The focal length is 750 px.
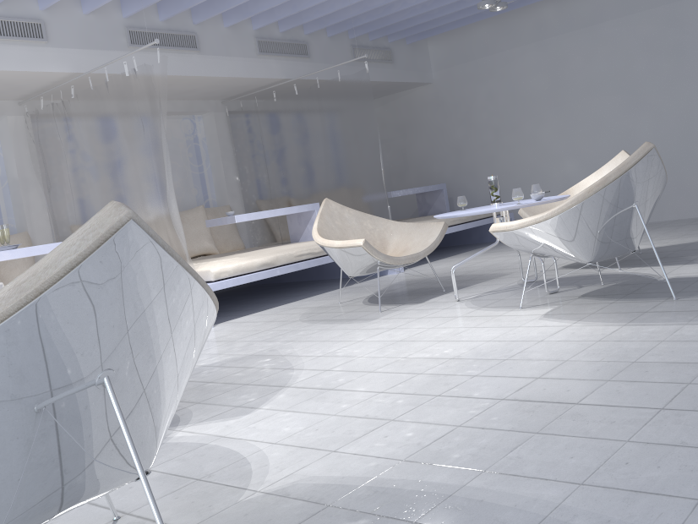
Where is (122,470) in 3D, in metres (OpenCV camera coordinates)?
(-0.44, 0.40, 1.46)

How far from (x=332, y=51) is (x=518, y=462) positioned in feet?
21.7

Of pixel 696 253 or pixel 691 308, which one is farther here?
pixel 696 253

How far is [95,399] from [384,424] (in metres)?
1.20

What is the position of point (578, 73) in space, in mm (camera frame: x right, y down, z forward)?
(2476, -2029, 8017)

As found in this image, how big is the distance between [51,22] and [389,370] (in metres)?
4.09

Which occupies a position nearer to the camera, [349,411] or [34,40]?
[349,411]

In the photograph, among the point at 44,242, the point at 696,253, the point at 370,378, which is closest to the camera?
the point at 370,378

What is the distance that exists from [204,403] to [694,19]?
21.1 feet

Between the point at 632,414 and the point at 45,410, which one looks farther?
the point at 632,414

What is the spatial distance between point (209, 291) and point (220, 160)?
6.63 m

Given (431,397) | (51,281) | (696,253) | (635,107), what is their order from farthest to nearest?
(635,107) > (696,253) > (431,397) > (51,281)

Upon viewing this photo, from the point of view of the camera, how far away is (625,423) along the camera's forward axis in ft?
6.54

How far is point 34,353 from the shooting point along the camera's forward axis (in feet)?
3.82

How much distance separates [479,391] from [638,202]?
1.63 metres

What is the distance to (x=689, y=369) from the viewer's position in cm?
238

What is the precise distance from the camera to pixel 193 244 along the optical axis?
735 cm

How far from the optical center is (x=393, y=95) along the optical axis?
9642 millimetres

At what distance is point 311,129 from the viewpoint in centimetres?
723

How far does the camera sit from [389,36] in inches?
338

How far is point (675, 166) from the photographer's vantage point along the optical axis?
7523mm

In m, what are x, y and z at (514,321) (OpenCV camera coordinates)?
(0.80, 0.29, 3.65)

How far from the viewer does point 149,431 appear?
149 centimetres
